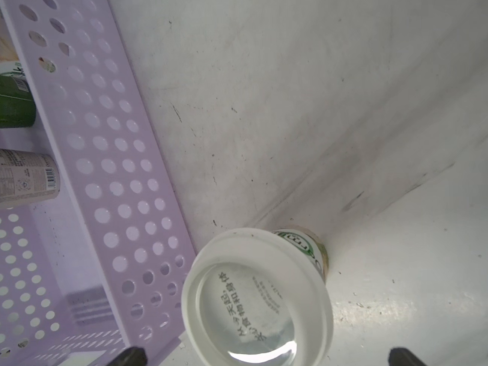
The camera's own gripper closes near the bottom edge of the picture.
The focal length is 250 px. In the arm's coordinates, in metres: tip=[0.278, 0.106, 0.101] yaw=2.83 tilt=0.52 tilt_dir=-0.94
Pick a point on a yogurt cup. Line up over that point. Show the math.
Yogurt cup: pixel (256, 310)
Going straight down, the gripper lands at: (286, 333)
Gap right in the picture ≈ -0.015 m
Gap up in the picture ≈ 0.007 m
Picture right, in the arm's axes = (cos(yaw), sin(yaw)) = (cos(2.83), sin(2.83)) = (-0.952, 0.307)
Picture up, in the arm's axes = (-sin(yaw), cos(yaw)) = (-0.307, -0.952)
Move = gap right × picture right + gap up × picture up = -0.015 × (-0.952, 0.307) + 0.007 × (-0.307, -0.952) = (0.012, -0.011) m
New position = tip + move = (0.278, 0.106) + (0.012, -0.011) = (0.290, 0.095) m
Distance to move = √(0.012² + (-0.011)²) = 0.016 m
Lined up before moving (within 0.02 m)? 0.016 < 0.02, so yes
